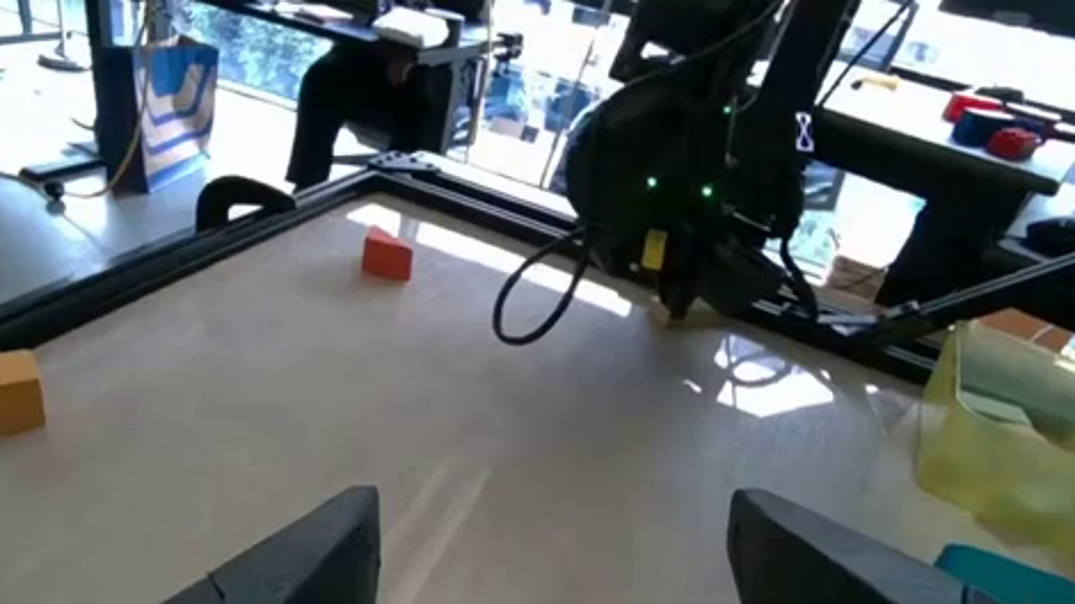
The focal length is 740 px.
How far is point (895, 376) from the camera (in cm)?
67.1
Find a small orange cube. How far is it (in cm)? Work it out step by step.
Position in the image: (1, 371)
Opposite edges: (0, 353), (14, 434)
Apparent size = √((14 − 0)² + (434 − 353)²) = 82 px
Actual size ≈ 4.4 cm
Depth = focal length × actual size / apparent size = 740 × 4.4 / 82 = 39.7 cm
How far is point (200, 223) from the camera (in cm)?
65.2
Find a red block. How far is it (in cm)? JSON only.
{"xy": [387, 252], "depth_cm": 62.0}
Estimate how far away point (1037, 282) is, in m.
0.64
